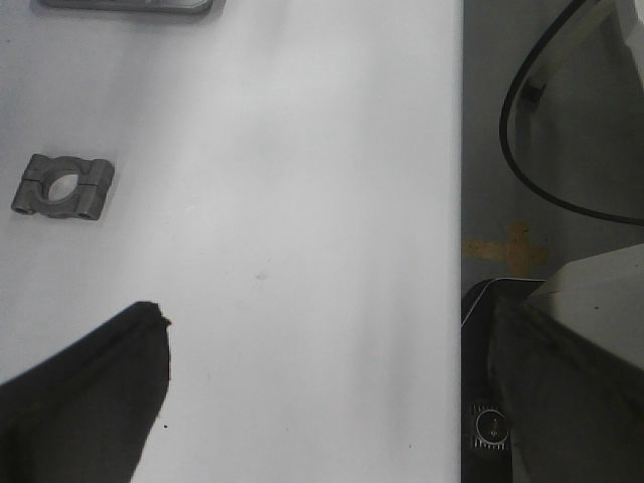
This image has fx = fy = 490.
Input: Distance of the point at (565, 412) from the lens?
Output: 8.1 cm
Input: 16 cm — is the point at (394, 45) closer than that to the camera? Yes or no?
Output: No
Input: Is the camera closer to the point at (215, 148) than to the point at (225, 328)? Yes or no?
Output: No
Input: Give the depth of the point at (320, 142) relative to the camera.
Output: 31.9 cm
Input: How far away does the point at (389, 152) sit from the point where this was shot?
Output: 31.2 cm
Input: Depth to the point at (173, 303), please.
Output: 27.9 cm
Input: What distance is there between the point at (389, 152) and the point at (320, 142)?
Output: 4.5 cm
